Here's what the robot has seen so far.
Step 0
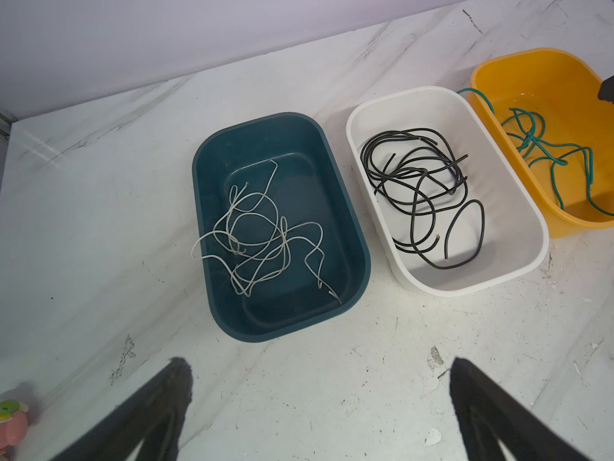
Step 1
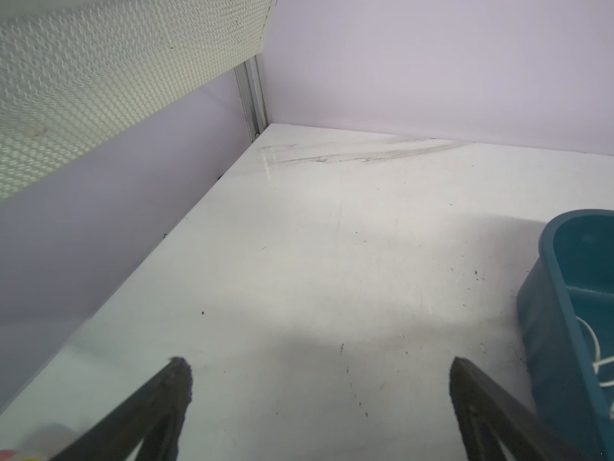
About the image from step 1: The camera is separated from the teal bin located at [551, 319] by 4.9 in.
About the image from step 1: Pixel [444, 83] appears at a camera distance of 13.5 in.
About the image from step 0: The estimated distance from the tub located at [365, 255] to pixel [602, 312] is 11.2 in.
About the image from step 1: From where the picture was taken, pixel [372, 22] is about 13.1 in away.
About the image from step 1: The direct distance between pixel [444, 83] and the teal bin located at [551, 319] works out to 12.8 in.
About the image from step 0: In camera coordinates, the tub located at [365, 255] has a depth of 10.1 in.
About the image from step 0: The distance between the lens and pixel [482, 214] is 12.2 in.
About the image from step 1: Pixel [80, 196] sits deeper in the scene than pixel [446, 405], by 3.7 in.
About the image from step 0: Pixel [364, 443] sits 10.1 in from the camera.
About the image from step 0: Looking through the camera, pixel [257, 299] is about 12.3 in away.
